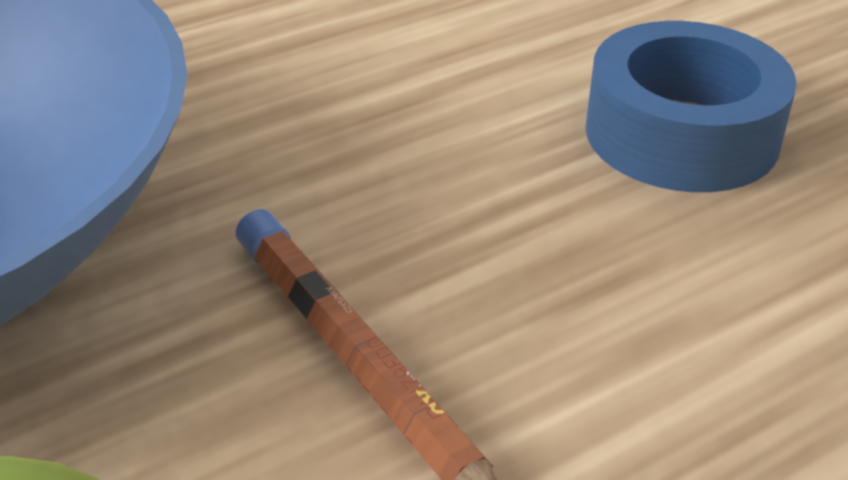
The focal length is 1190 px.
(1) Point (367, 391) is it farther from camera than point (651, 97)? Reply YES or NO.
Solution: NO
(2) which one closer to camera, point (769, 164) or point (613, 7)?
Solution: point (769, 164)
(3) Distance of point (174, 8) from the lens, in cm? Just the number.
Solution: 34.6
(4) If I'm looking through this camera, how far away is point (682, 186), in cm? Just the number.
Solution: 28.1
(5) how about point (701, 80), is it farther than 10 cm from the camera
Reply YES or NO.
Solution: YES
